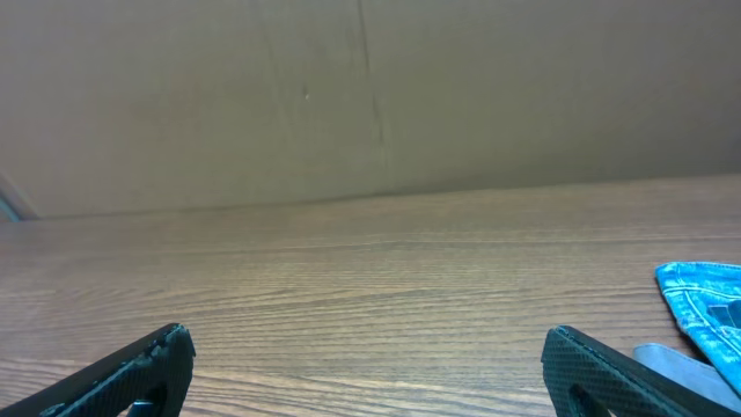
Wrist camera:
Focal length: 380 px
Measured at the fingertips, my distance to the grey garment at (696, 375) is 0.262 m.
